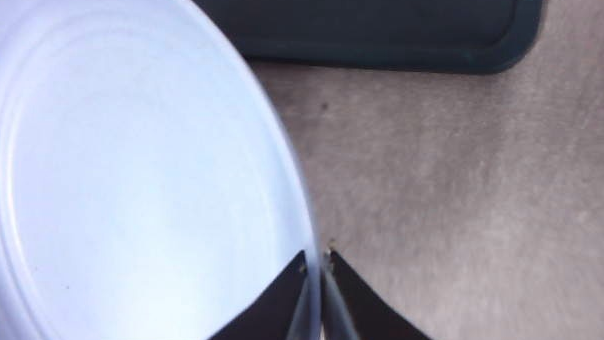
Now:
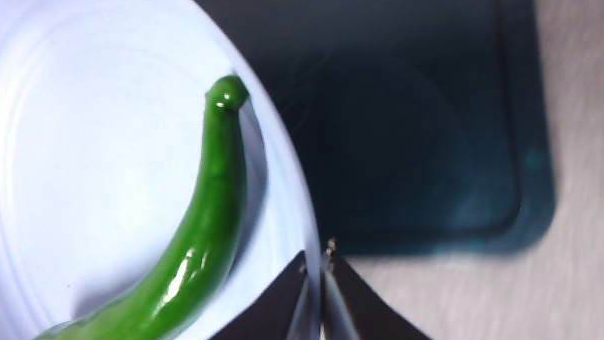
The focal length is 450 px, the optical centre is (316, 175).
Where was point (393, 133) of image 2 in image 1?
out of view
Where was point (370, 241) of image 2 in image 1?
[378, 47]
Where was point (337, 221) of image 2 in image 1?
[353, 29]
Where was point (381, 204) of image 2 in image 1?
[396, 18]
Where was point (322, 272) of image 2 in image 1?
on the gripper
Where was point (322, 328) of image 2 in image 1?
on the gripper
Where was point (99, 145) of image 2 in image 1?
out of view
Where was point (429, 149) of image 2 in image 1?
out of view
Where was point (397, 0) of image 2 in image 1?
out of view
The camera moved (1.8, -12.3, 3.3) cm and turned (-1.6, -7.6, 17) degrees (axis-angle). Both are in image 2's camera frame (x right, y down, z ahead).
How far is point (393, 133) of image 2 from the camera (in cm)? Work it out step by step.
Match in image 1: out of view, so can't triangulate
Depth by eye ≈ 20.7 cm
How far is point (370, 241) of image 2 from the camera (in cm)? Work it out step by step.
Match in image 1: (378, 47)
Lens distortion: small
Without the rotation = (378, 47) rotated by (1.6, 7.6, -17) degrees = (396, 9)
Shift in y = 9 − 241 = -232 px
Pixels from centre = 9 − 175 = -166 px
Depth = (focal length × move down − pixels from centre × move ahead) ÷ shift = (450 × (-12.3) − (-166) × 3.3) ÷ (-232) = (-5535 − (-547.8)) ÷ (-232) = -4987.2 ÷ (-232) = 21.5 cm
